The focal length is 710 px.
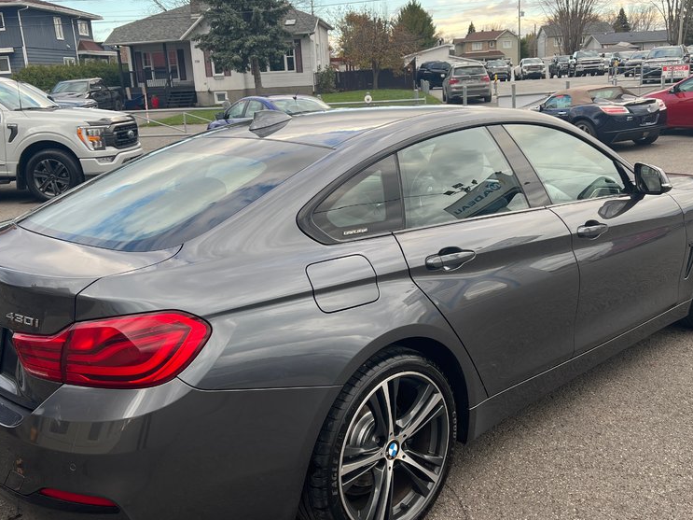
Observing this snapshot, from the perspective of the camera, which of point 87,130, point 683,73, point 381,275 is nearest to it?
point 381,275

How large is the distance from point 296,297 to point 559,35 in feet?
262

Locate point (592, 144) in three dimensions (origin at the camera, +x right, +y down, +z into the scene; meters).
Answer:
(1.36, -0.64, 3.89)

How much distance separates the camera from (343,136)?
301 cm

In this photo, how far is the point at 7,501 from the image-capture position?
2.36 metres

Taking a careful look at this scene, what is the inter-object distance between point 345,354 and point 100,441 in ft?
2.64

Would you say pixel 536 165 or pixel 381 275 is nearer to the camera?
pixel 381 275

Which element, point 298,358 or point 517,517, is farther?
point 517,517

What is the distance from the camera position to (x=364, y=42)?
46859mm

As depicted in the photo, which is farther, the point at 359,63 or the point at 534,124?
the point at 359,63

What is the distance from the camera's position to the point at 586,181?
3749 mm

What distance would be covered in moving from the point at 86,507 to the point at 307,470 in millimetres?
701

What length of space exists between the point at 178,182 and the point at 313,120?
773 millimetres

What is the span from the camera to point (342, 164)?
277 centimetres

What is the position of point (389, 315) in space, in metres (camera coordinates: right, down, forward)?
(0.15, 0.20, 2.53)

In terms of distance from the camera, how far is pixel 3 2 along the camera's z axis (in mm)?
45436

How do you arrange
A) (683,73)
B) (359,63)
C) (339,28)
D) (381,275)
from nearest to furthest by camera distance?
(381,275)
(683,73)
(359,63)
(339,28)

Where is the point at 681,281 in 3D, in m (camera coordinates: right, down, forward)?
(1.97, 0.13, 4.15)

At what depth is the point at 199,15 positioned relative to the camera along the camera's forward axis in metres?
43.9

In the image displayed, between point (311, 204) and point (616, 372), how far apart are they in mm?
2416

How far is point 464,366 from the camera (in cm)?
285

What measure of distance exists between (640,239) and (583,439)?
112 cm

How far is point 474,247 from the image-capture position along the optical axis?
2.92 m
